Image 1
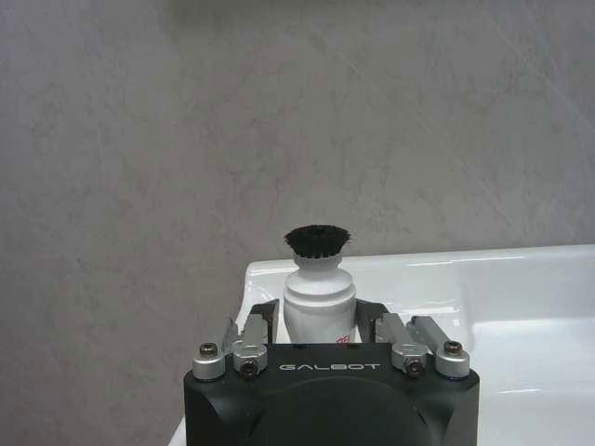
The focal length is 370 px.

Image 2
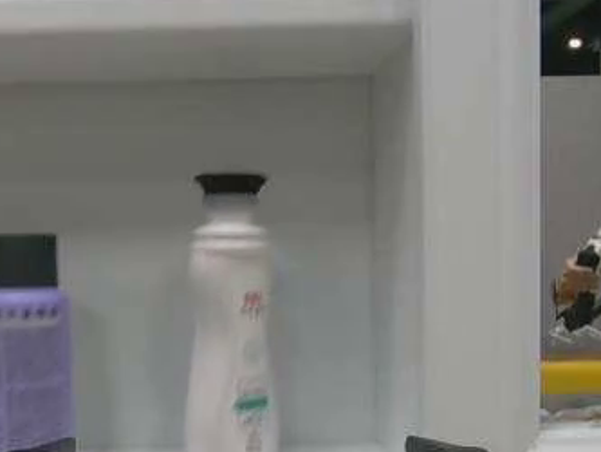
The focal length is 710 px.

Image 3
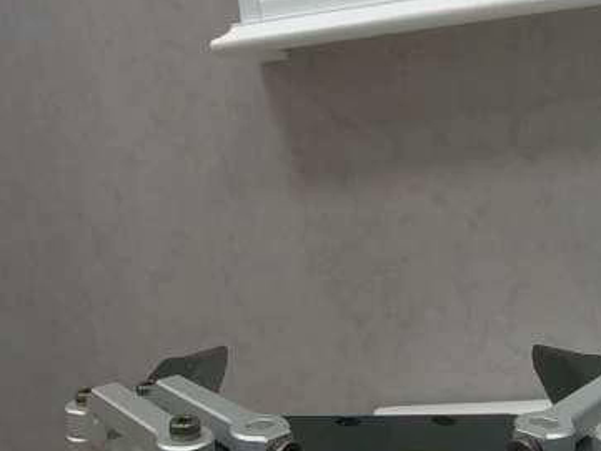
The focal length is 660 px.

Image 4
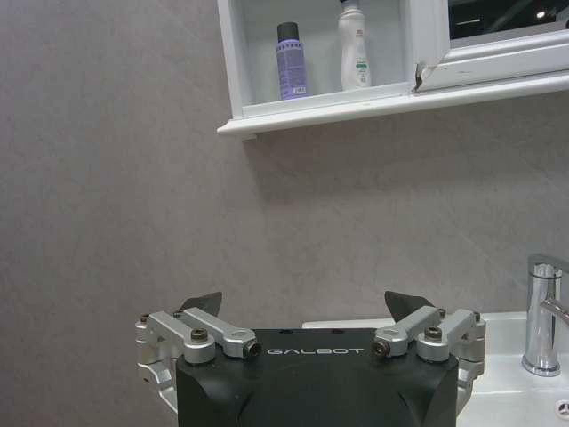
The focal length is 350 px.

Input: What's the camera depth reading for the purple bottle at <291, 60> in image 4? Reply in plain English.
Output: Along the camera's viewing axis, the purple bottle at <291, 60> in image 4 is 56.1 cm out.
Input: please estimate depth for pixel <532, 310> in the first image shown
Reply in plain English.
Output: The camera depth at pixel <532, 310> in the first image shown is 36.0 cm.
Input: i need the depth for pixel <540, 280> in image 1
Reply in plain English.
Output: In camera coordinates, pixel <540, 280> in image 1 has a depth of 35.9 cm.
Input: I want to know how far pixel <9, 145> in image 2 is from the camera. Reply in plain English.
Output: The z-distance from the camera to pixel <9, 145> in image 2 is 36.2 cm.
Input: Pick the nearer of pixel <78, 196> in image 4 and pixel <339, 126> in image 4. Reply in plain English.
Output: Comparing how far pixel <78, 196> in image 4 and pixel <339, 126> in image 4 are from the camera, the nearer is pixel <339, 126> in image 4.
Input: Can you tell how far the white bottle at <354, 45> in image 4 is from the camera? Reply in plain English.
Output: The camera depth at the white bottle at <354, 45> in image 4 is 56.6 cm.
